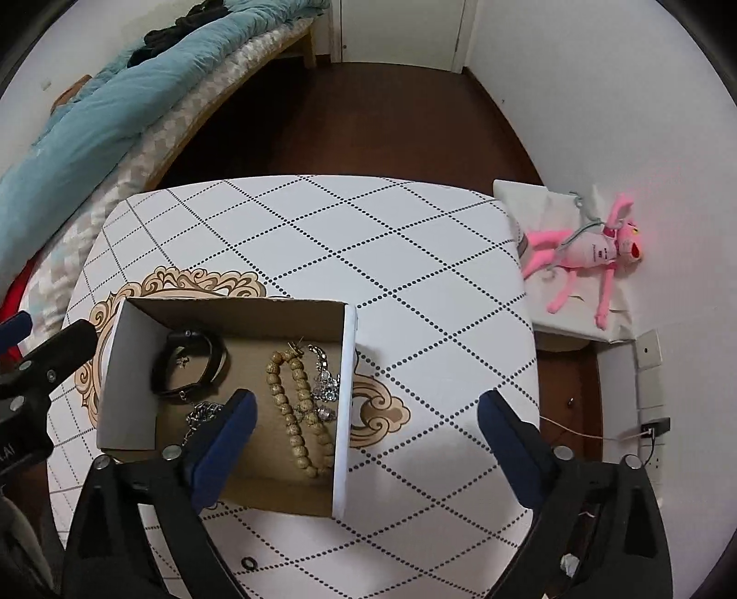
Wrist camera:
A string stretched from the spot at 231,451 to the spot at 558,383 would measure 0.815 m.
The distance from the camera to the spot at 130,395 is 0.158 m.
From where the picture was taken, the spot at 602,320 is about 0.480 m away.
Between the spot at 397,462 and the spot at 558,383, the nearer to the camera turns out to be the spot at 397,462.
The depth of the spot at 176,253 is 0.255 m.
As for the spot at 377,369 and the spot at 231,451, the farther away is the spot at 377,369.
Measured point to point, the spot at 397,462 and the spot at 377,369 are 0.074 m apart.
